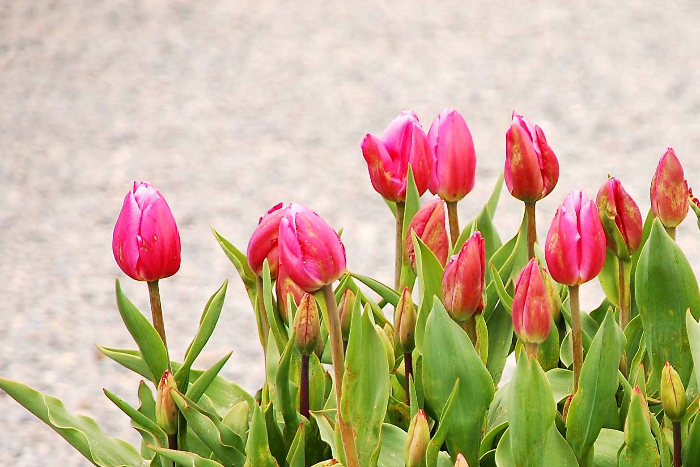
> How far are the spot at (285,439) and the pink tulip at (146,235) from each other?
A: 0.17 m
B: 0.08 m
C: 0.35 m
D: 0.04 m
A
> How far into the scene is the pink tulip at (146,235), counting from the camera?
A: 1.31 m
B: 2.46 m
A
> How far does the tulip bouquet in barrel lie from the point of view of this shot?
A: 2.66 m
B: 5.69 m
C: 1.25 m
C
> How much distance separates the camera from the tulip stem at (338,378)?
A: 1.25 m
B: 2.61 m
A
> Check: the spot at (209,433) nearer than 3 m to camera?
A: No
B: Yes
B
